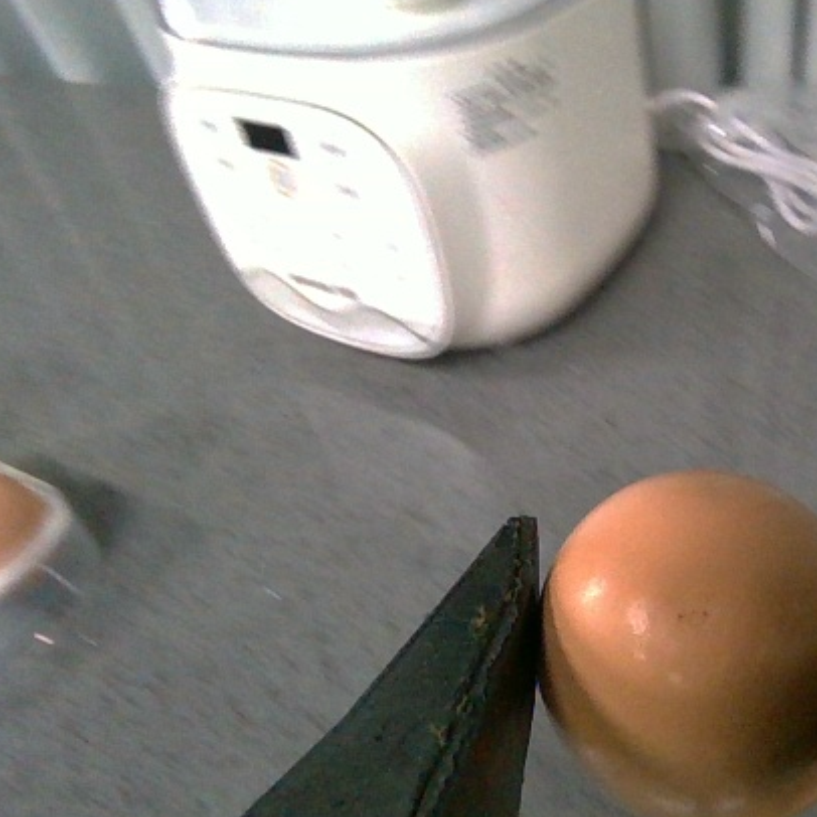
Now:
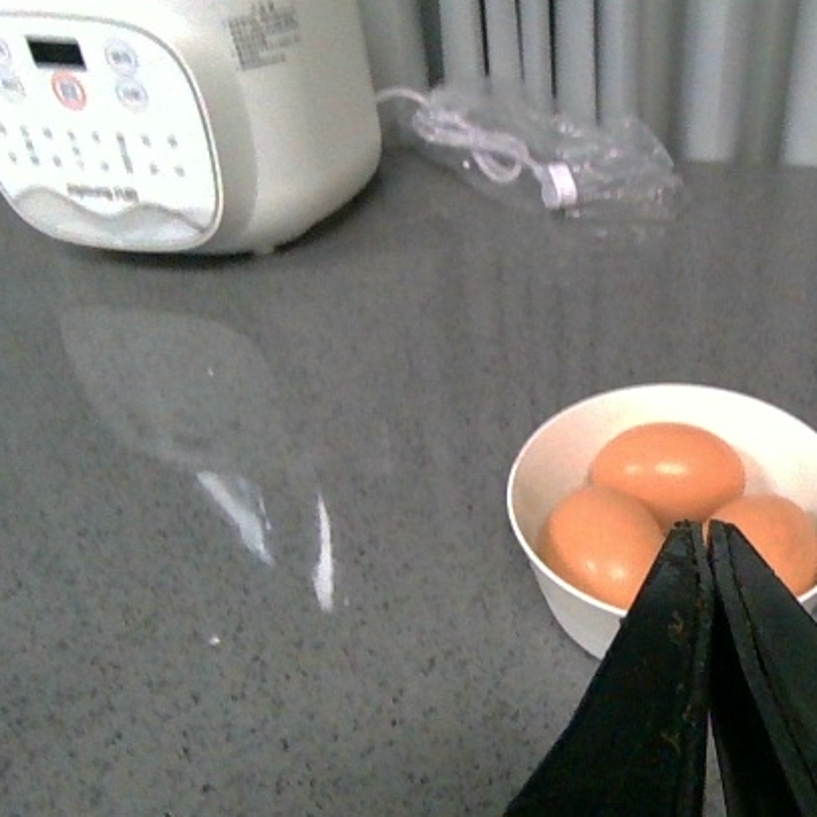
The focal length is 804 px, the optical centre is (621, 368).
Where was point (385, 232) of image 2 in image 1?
[648, 316]
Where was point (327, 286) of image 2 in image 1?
[567, 416]
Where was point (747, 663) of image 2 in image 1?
on the gripper
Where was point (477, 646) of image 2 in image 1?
out of view
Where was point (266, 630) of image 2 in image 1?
out of view
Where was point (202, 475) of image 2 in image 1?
hidden
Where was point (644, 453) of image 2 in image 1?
out of view
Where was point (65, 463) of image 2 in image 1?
[240, 710]
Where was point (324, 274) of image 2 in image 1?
[567, 391]
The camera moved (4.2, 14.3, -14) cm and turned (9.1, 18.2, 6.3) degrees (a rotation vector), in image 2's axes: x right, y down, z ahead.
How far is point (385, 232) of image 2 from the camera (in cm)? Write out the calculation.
Same point in image 1: (648, 316)
Lens distortion: small
Corrected for the turn = (648, 316) rotated by (-9.1, -18.2, -6.3) degrees = (387, 457)
Disparity in y = 457 - 232 = 225 px
Pixels from centre = 457 - 368 = 89 px
Depth = (focal length × move down - pixels from centre × move ahead) / disparity = (804 × 14.3 - 89 × (-14)) / 225 = (11497.2 - (-1246)) / 225 = 12743.2 / 225 = 56.6 cm
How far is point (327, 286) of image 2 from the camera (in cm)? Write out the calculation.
Same point in image 1: (567, 416)
Lens distortion: small
Corrected for the turn = (567, 416) rotated by (-9.1, -18.2, -6.3) degrees = (305, 577)
Disparity in y = 577 - 286 = 291 px
Pixels from centre = 577 - 368 = 209 px
Depth = (focal length × move down - pixels from centre × move ahead) / disparity = (804 × 14.3 - 209 × (-14)) / 291 = (11497.2 - (-2926)) / 291 = 14423.2 / 291 = 49.6 cm
